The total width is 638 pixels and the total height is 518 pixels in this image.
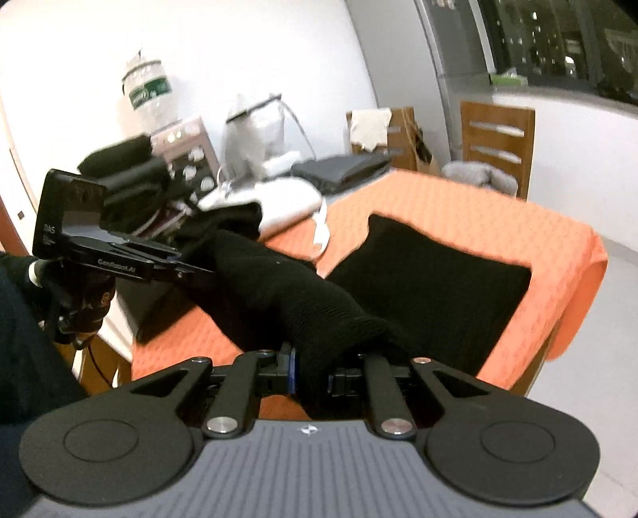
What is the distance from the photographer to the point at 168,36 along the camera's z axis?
2.935 feet

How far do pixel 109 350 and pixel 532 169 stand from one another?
7.140 ft

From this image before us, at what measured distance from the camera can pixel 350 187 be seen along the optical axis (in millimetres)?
771

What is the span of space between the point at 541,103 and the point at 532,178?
1.623 feet

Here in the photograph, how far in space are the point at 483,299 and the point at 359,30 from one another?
5.499 feet

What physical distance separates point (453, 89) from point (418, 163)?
483 mm

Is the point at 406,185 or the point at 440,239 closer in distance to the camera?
the point at 440,239

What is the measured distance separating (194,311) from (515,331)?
0.500 m

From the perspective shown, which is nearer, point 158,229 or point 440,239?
point 440,239

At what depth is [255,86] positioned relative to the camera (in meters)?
1.189

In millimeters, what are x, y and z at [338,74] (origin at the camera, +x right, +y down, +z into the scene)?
(151, -1043, 1359)

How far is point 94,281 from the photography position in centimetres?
22.2

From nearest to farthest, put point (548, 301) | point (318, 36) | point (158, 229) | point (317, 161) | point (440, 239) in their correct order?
point (548, 301)
point (440, 239)
point (158, 229)
point (317, 161)
point (318, 36)

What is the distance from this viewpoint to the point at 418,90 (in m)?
1.251

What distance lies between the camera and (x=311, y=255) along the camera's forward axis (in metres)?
0.548

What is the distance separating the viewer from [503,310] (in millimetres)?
292

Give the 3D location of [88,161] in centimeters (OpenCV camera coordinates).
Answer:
(-48.9, -23.5, 49.0)

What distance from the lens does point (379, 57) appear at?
129.7cm

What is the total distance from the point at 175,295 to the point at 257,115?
2.345ft

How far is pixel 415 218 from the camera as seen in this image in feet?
1.823

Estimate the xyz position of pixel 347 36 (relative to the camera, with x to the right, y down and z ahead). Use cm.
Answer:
(20.7, -129.1, 128.1)

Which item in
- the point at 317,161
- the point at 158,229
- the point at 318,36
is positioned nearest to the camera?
the point at 158,229

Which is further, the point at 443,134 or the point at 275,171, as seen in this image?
the point at 443,134
